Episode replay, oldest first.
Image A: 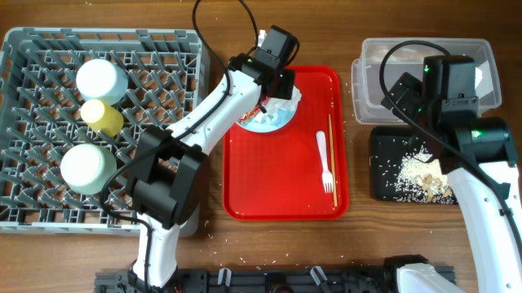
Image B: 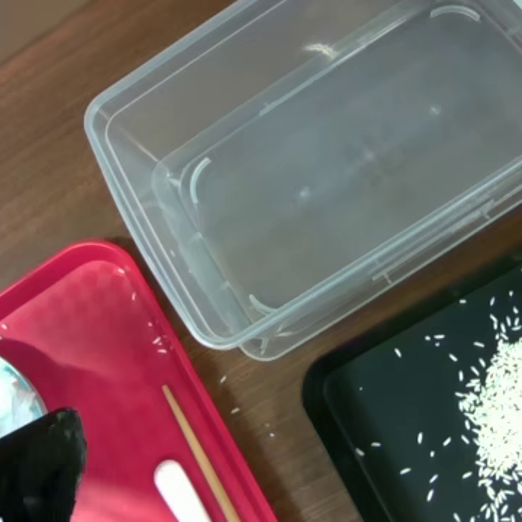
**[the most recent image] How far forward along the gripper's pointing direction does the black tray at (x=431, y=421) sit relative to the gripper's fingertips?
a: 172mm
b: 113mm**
a

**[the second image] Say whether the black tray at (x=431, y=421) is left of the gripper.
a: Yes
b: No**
b

